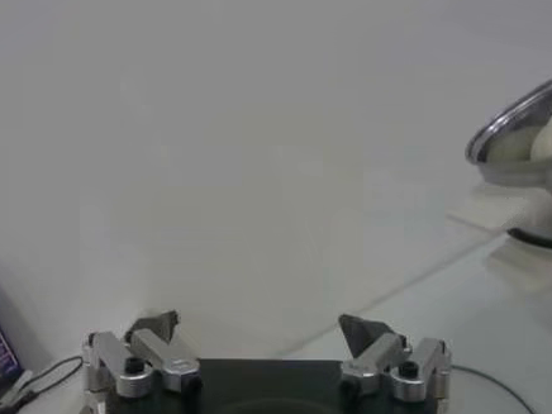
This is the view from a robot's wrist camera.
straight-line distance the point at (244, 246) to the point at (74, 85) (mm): 375
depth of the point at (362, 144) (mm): 663
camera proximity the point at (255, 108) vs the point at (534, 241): point at (534, 241)
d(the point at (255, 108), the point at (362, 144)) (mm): 177
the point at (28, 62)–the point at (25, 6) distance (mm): 82
